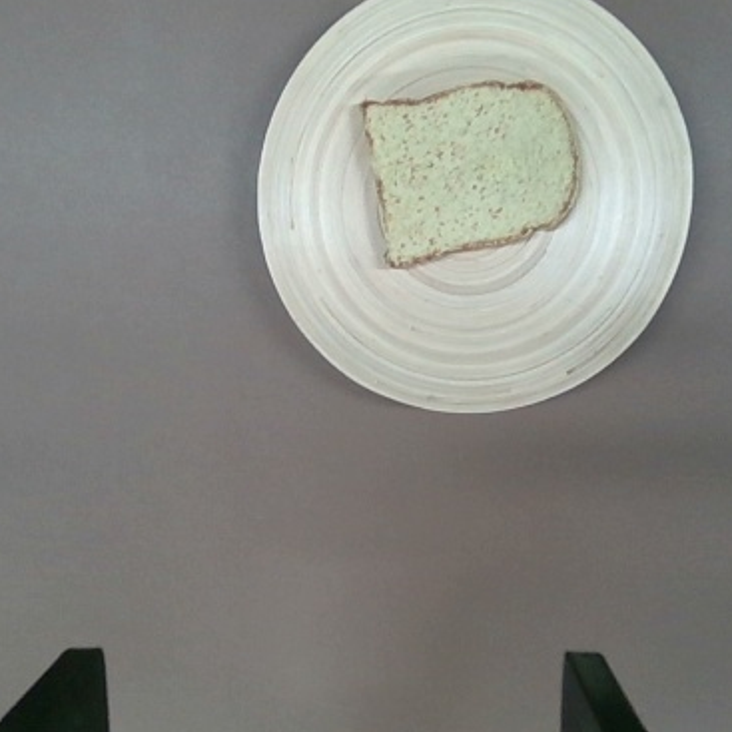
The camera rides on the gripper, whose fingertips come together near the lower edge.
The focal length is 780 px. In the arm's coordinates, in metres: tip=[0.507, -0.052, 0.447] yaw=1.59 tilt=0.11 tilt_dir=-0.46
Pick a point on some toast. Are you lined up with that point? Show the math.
Toast: pixel (471, 170)
Where the gripper would land: (399, 381)
Error right in the image ~ 0.054 m
Error up in the image ~ 0.151 m
Image right, in the arm's axes = (cos(yaw), sin(yaw)) = (cos(1.59), sin(1.59)) = (-0.019, 1.000)
Image up, in the arm's axes = (-sin(yaw), cos(yaw)) = (-1.000, -0.019)
Move = error right * image right + error up * image up = 0.054 * (-0.019, 1.000) + 0.151 * (-1.000, -0.019) = (-0.152, 0.051) m
New position = tip + move = (0.507, -0.052) + (-0.152, 0.051) = (0.355, -0.001) m
Distance to move = sqrt((-0.152)**2 + 0.051**2) = 0.160 m
Lined up (within 0.02 m)? 0.160 >= 0.02, so no
